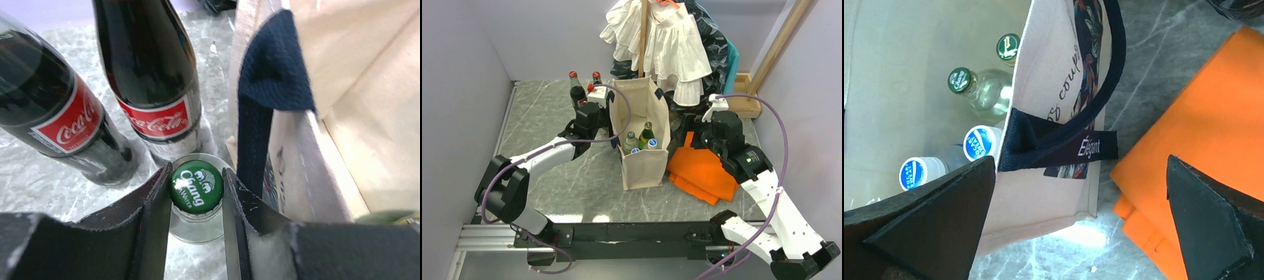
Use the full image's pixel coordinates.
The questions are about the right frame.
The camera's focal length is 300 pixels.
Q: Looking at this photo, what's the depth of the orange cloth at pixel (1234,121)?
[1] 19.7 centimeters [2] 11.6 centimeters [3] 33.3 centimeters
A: 3
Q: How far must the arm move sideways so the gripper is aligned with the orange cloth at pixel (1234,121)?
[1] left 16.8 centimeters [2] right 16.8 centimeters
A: 2
